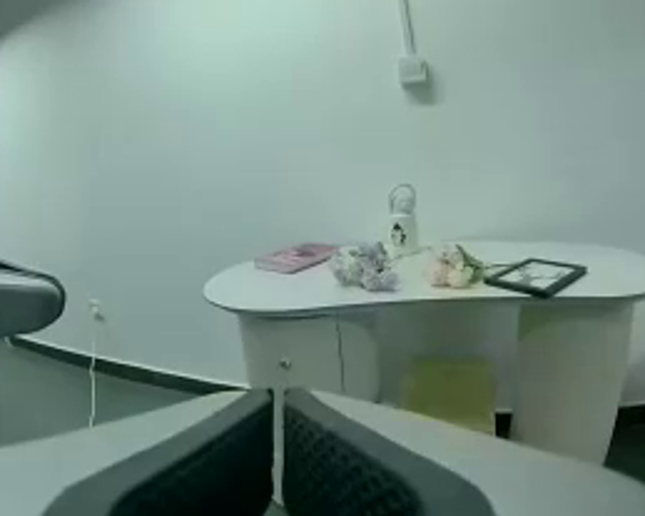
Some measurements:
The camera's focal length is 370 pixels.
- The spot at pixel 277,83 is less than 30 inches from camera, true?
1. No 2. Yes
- 1. No
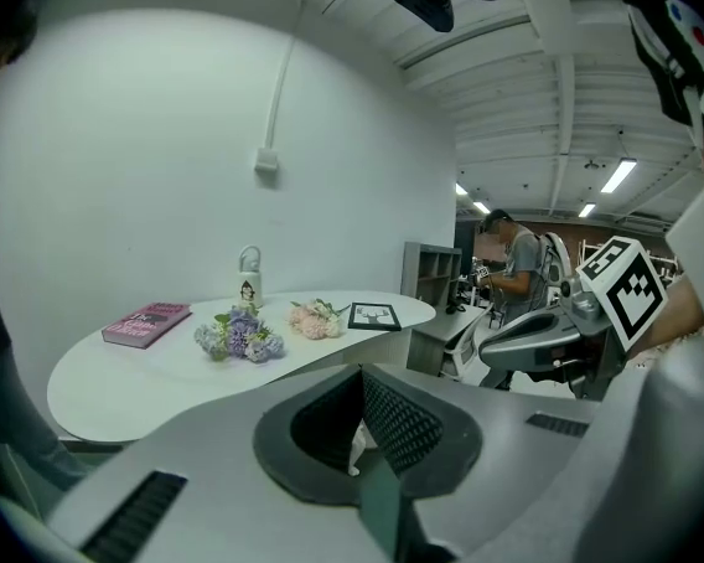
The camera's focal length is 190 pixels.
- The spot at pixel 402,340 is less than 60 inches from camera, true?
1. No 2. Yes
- 2. Yes
